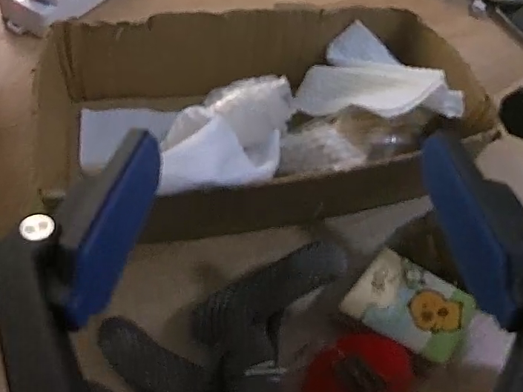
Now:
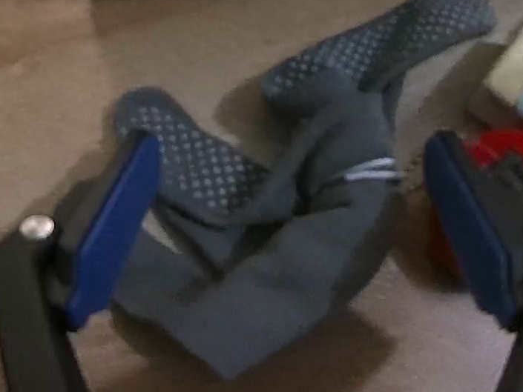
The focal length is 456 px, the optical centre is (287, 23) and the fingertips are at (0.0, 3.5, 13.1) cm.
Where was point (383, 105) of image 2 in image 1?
[267, 331]
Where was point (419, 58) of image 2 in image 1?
[291, 299]
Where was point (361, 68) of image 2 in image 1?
[252, 308]
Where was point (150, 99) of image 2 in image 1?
[118, 324]
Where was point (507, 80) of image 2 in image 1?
[355, 304]
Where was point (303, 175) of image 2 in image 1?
[220, 370]
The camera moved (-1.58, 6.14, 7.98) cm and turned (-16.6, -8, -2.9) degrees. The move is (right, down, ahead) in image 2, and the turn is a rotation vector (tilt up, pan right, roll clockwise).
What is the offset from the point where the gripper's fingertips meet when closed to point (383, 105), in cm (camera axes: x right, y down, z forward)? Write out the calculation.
In image 1: (267, 331)
Lens distortion: too large to triangulate
Depth by eye ~ 12.9 cm
Right of the camera = (x - centre x) * depth / focal length = (383 - 287) * 12.9 / 456 = 2.7 cm
Down from the camera = (y - centre y) * depth / focal length = (105 - 23) * 12.9 / 456 = 2.3 cm
From the fingertips = (right, down, depth) - fingertips = (2.7, 2.3, 12.9) - (0.0, 3.5, 13.1) = (2.7, -1.2, -0.2) cm
Would the fingertips close on that exact spot? maybe
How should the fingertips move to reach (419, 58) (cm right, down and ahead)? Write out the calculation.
In image 1: (291, 299)
Lens distortion: too large to triangulate
Depth by eye ~ 13.1 cm
Right of the camera = (x - centre x) * depth / focal length = (419 - 287) * 13.1 / 456 = 3.8 cm
Down from the camera = (y - centre y) * depth / focal length = (58 - 23) * 13.1 / 456 = 1.0 cm
From the fingertips = (right, down, depth) - fingertips = (3.8, 1.0, 13.1) - (0.0, 3.5, 13.1) = (3.8, -2.5, 0.0) cm
Would the fingertips close on that exact spot? no
